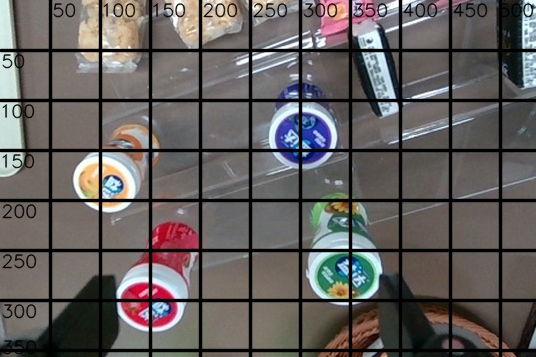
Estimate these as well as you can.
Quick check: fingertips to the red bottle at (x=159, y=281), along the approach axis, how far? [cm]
Roughly 17.4 cm.
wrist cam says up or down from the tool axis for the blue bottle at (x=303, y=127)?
Up, in the image.
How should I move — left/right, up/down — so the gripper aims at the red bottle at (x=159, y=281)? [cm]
Translate 8.3 cm left and 8.9 cm down.
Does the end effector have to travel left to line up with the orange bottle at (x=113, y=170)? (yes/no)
Yes.
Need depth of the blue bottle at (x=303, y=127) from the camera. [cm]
35.4 cm, roughly.
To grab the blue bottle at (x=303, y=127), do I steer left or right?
That's right.
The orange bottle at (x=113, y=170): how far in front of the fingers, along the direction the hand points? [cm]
Estimated 22.0 cm.
